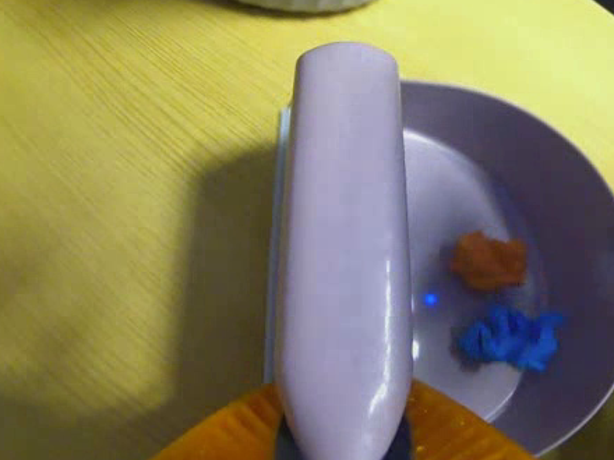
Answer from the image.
camera range gap the table seen at (4, 130) over the broom seen at (343, 227): 2.6in
point (260, 148) distance from lens: 8.2in
distance from camera to point (501, 218): 8.2in
point (461, 386) or point (310, 289) in front: point (310, 289)
point (575, 169) camera depth: 7.0in
Distance (the broom seen at (343, 227), the table seen at (4, 130)): 7.3in
point (575, 169) / point (501, 218) distance: 1.9in
point (20, 324) observed depth: 6.4in
